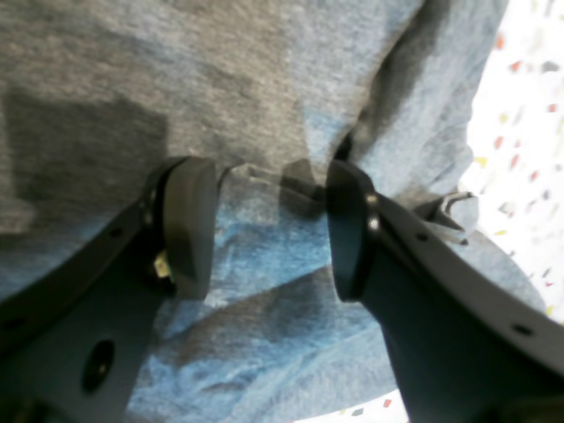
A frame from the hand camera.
Q: Say how far the surface at (71,228) is from the surface at (96,184).
A: 0.017 metres
Q: Which lies at a shorter distance from the camera: the surface at (430,84) or the surface at (58,134)?
A: The surface at (58,134)
Q: Which object lies further away from the lens, the surface at (478,184) or the surface at (47,150)?
A: The surface at (478,184)
Q: The surface at (217,315) to the surface at (47,150), how far?
A: 0.085 metres
Q: What's the camera depth reading for the surface at (217,315)?
A: 0.131 metres
Q: I'd like the distance from the camera to the surface at (96,184).
A: 0.101 metres
